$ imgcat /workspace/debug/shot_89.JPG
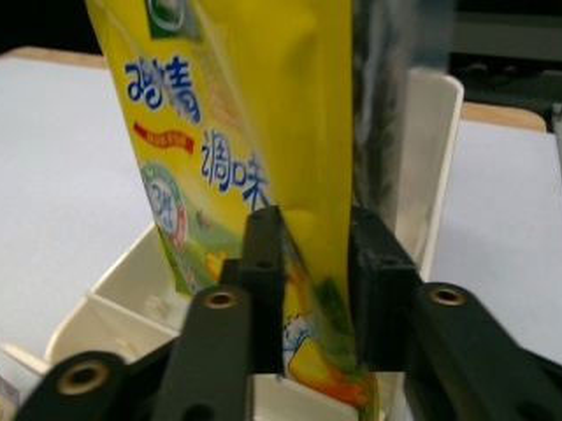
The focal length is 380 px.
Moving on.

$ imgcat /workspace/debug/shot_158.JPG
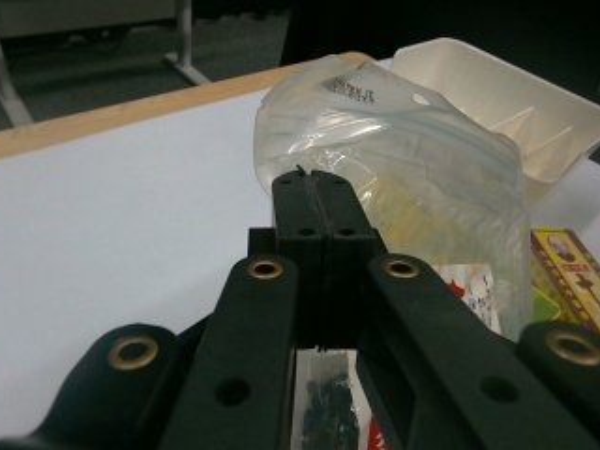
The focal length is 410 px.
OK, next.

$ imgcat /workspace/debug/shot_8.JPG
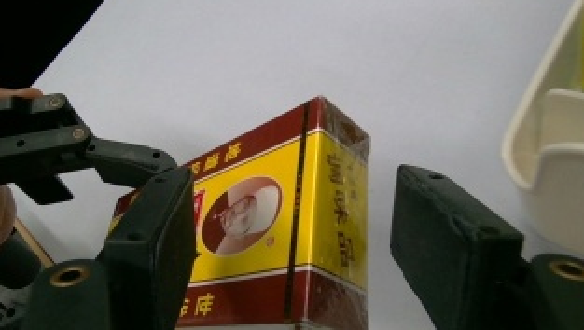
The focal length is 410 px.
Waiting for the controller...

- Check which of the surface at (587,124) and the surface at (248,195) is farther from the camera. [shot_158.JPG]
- the surface at (587,124)
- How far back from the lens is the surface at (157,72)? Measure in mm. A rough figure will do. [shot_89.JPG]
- about 126 mm
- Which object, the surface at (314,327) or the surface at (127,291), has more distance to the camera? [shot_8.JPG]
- the surface at (314,327)
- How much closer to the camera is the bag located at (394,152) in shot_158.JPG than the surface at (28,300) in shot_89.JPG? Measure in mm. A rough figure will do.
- 74 mm
